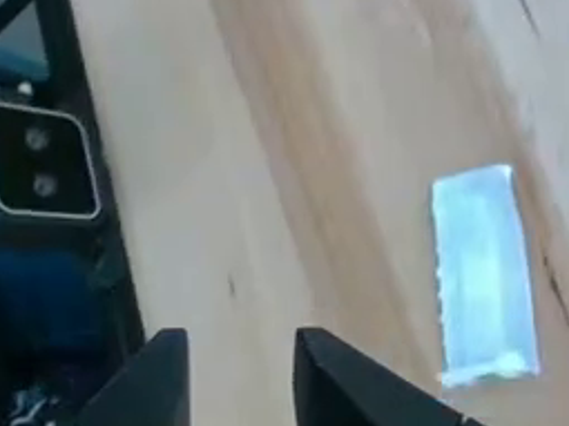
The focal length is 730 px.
1. Would a 1.4 inches slot accommodate the small white packet widthwise?
Yes.
2. What's the camera depth reading for the small white packet?
7.1 inches.
3. From the image, estimate how long the small white packet really is.
2.0 inches.
